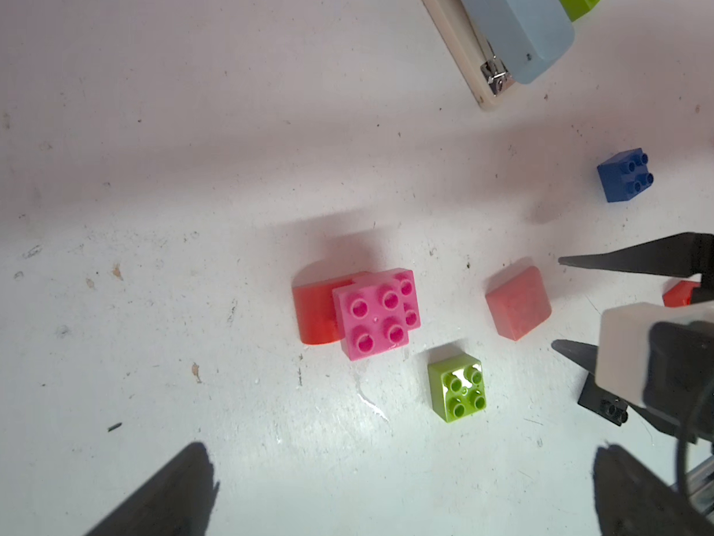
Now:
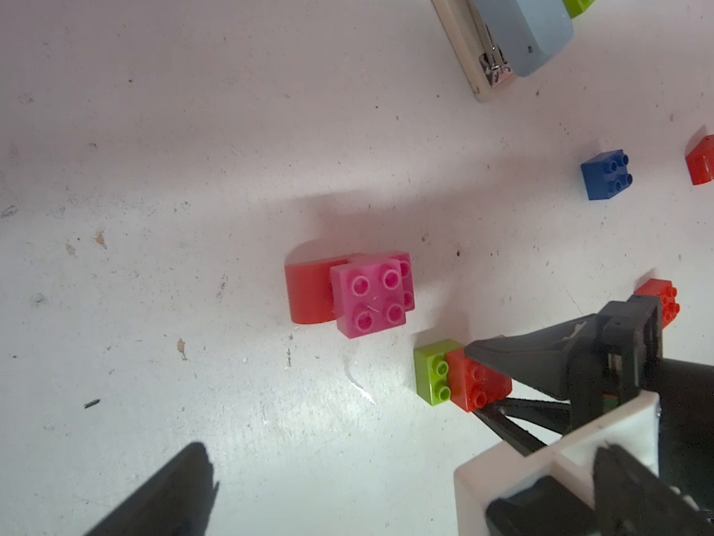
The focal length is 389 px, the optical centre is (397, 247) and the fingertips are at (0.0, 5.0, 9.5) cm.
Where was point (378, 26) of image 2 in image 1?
[376, 45]
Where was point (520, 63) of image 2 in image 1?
[520, 72]
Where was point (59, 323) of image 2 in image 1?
[82, 352]
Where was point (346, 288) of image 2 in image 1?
[346, 311]
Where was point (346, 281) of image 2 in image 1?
[346, 304]
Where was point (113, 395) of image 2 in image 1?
[133, 418]
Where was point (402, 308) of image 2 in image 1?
[405, 328]
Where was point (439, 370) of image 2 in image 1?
[452, 386]
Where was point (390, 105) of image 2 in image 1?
[391, 122]
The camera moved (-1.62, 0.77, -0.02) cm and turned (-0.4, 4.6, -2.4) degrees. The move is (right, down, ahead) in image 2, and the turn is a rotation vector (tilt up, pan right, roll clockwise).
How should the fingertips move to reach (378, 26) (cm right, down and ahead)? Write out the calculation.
Same point in image 1: (376, 45)
Lens distortion: small
Without the rotation = (376, 45) rotated by (0.4, -4.6, 2.4) degrees = (353, 39)
Parallax in x = 353 - 378 = -25 px
Pixels from centre = 353 - 397 = -44 px
Depth = (focal length · move right - pixels from centre · move ahead) / parallax = (389 · (-1.62) - (-44) · (-0.02)) / (-25) = (-630.18 - 0.88) / (-25) = -631.06 / (-25) = 25.2 cm
Right of the camera ≈ -1.2 cm
Down from the camera ≈ -13.4 cm
From the fingertips = (right, down, depth) - fingertips = (-1.2, -13.4, 25.2) - (0.0, 5.0, 9.5) = (-1.2, -18.4, 15.7) cm
Would closing now pinch that exact spot? no
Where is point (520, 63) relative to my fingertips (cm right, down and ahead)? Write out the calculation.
Same point in image 1: (520, 72)
Lens distortion: small
Without the rotation = (520, 72) rotated by (0.4, -4.6, 2.4) degrees = (494, 77)
Parallax in x = 494 - 520 = -26 px
Pixels from centre = 494 - 397 = 97 px
Depth = (focal length · move right - pixels from centre · move ahead) / parallax = (389 · (-1.62) - 97 · (-0.02)) / (-26) = (-630.18 - (-1.94)) / (-26) = -628.24 / (-26) = 24.2 cm
Right of the camera ≈ 7.7 cm
Down from the camera ≈ -10.7 cm
From the fingertips = (right, down, depth) - fingertips = (7.7, -10.7, 24.2) - (0.0, 5.0, 9.5) = (7.7, -15.7, 14.7) cm
Would closing now pinch that exact spot? no
